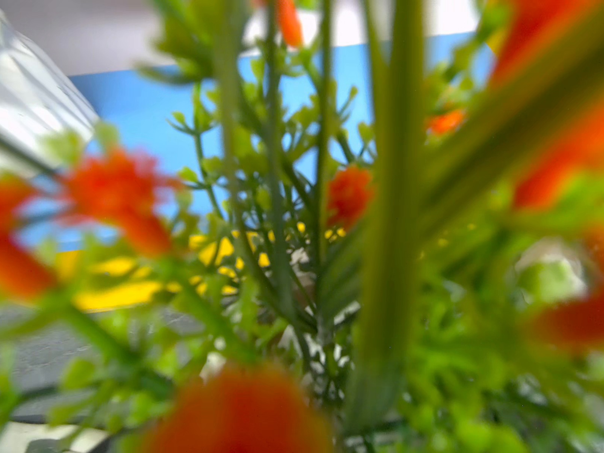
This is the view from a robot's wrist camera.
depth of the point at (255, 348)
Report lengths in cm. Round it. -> 8 cm
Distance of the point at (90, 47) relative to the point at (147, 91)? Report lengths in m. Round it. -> 0.27 m
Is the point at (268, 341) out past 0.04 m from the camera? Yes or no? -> Yes
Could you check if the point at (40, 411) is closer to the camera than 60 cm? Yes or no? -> Yes
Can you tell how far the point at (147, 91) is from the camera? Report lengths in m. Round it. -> 0.27 m
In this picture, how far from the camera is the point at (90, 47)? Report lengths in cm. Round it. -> 42 cm
